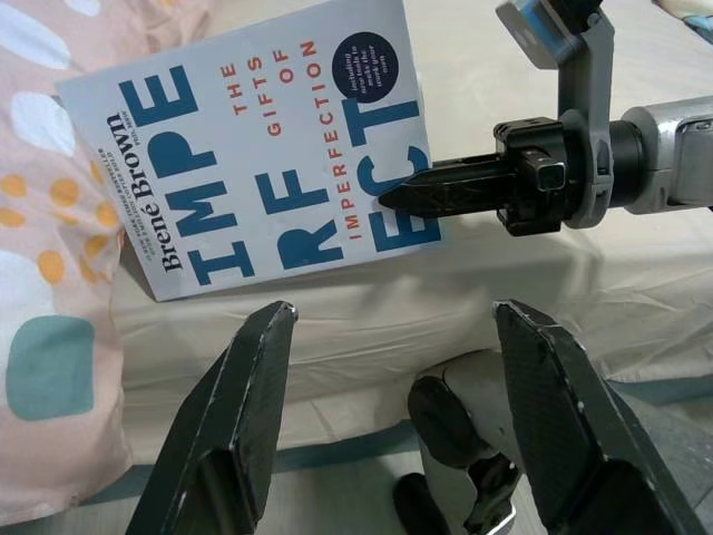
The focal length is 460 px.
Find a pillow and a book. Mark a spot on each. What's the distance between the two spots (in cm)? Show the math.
Pillow: at (62, 445), depth ≈ 20.9 cm
Book: at (251, 144), depth ≈ 25.6 cm
Offset across the image ≈ 16.9 cm
Depth offset = 25.6 − 20.9 = 4.7 cm
Total distance = √(offset across the image² + depth offset²) = √(16.9² + 4.7²) = 17.5 cm
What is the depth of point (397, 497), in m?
0.625
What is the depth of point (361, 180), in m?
0.264
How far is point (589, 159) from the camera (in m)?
0.234
